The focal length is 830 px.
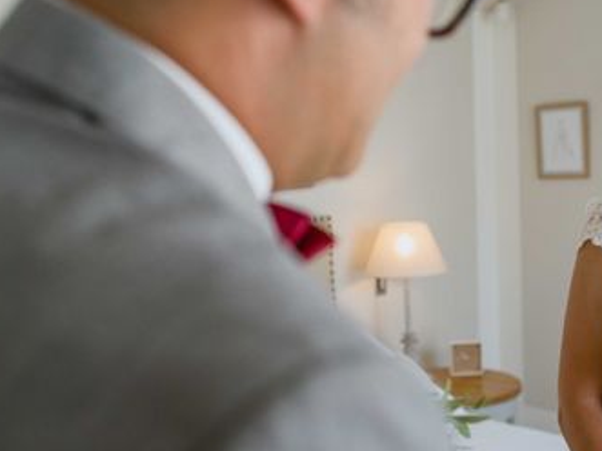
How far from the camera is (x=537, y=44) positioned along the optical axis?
173 inches

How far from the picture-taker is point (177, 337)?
33cm

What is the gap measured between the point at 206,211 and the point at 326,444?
121mm

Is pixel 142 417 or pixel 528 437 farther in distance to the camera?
pixel 528 437

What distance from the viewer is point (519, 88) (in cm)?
452

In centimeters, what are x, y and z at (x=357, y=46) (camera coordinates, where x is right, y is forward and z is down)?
(4, 52, -11)

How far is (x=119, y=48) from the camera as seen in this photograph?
452 mm

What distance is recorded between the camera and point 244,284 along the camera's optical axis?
0.34 metres

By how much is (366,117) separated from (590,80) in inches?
154

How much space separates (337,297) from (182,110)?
408 cm

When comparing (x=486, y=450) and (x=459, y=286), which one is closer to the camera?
(x=486, y=450)

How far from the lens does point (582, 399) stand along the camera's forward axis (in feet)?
4.94

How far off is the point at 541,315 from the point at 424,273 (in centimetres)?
82

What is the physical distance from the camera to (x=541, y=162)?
441cm

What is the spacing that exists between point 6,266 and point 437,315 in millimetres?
4356

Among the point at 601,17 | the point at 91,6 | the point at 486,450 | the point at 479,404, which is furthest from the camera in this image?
the point at 601,17

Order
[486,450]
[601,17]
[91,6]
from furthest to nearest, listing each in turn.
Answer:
[601,17] → [486,450] → [91,6]

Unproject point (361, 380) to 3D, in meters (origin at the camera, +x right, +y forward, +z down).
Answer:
(0.02, 0.32, 0.06)

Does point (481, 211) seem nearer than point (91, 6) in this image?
No

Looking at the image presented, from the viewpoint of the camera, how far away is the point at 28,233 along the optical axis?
370 mm

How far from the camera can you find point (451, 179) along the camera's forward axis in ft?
14.8

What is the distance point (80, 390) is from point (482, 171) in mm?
4264

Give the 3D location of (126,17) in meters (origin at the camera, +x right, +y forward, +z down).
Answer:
(-0.10, 0.48, -0.12)
